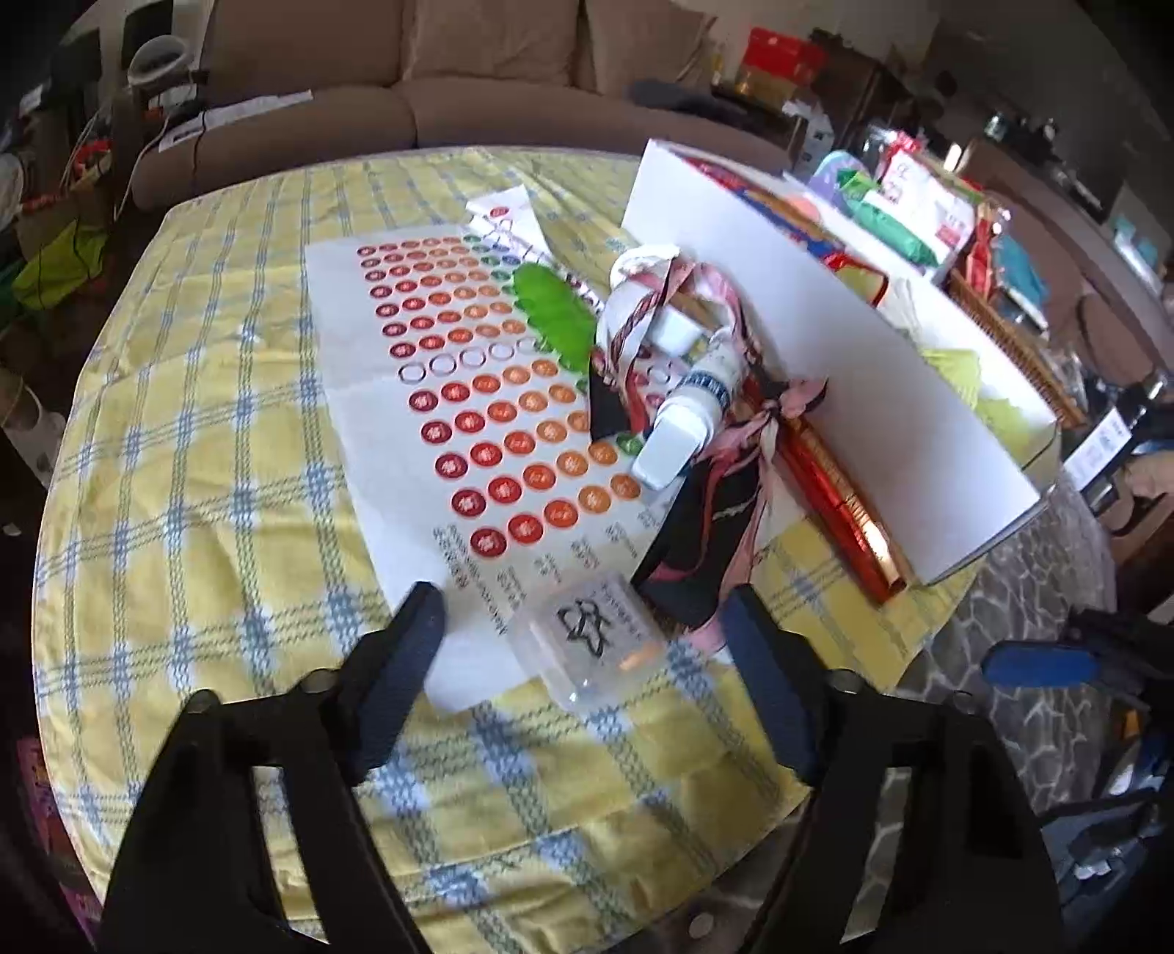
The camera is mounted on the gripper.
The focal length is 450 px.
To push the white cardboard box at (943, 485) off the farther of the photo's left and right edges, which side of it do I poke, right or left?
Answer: right
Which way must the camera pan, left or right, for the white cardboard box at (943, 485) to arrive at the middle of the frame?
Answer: right
